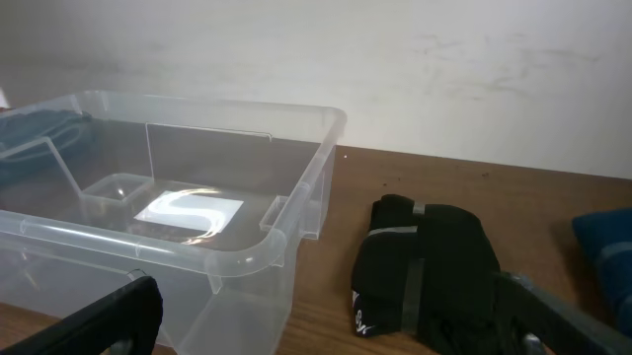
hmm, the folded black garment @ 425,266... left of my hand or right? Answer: Going by the photo, right.
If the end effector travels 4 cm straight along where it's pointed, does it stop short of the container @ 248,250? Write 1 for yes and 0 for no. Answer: 1
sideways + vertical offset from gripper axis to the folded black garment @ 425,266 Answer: Go 9.6 cm right and 11.4 cm down.
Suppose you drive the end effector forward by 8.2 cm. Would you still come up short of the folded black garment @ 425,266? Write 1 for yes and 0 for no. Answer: 1
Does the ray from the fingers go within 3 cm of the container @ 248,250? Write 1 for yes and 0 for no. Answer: 0
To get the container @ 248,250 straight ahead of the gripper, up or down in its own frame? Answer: Move the gripper down.
